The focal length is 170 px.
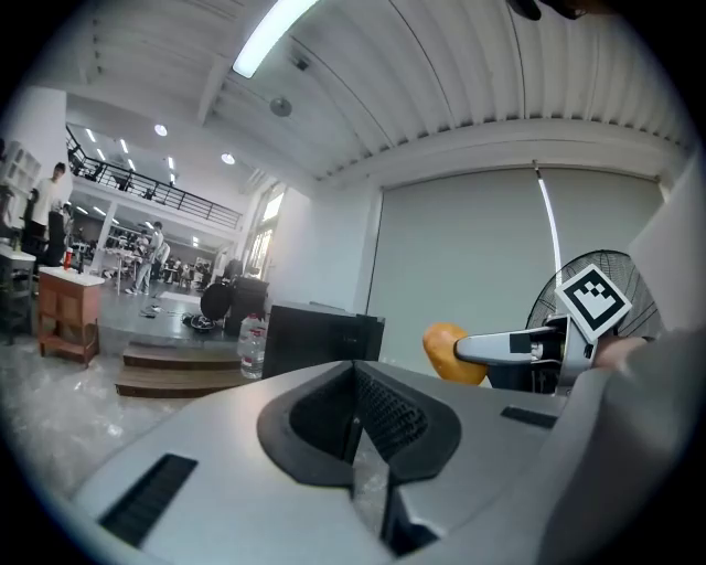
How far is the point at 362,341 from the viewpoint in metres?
0.67

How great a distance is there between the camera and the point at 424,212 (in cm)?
180.9

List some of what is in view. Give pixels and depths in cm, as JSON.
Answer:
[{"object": "fridge", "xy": [322, 339], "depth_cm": 63.5}]

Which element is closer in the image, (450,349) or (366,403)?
(366,403)

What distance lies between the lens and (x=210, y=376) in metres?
1.26

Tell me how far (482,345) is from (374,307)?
1816mm

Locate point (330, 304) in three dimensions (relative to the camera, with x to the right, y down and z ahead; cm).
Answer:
(-27.1, 28.7, 202.7)

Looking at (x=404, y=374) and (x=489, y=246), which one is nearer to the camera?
(x=404, y=374)

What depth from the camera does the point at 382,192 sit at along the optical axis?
7.316 feet

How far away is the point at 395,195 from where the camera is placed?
83.18 inches

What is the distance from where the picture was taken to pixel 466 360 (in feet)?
0.47

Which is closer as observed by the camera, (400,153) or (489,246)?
(489,246)

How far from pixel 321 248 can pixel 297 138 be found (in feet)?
5.30

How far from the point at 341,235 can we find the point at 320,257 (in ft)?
1.45

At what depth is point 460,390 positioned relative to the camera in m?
0.07

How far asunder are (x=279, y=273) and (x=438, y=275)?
2638 mm

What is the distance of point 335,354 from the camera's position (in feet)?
2.16

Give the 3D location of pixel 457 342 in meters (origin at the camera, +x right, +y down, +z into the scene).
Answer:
(0.114, 0.067, 0.158)
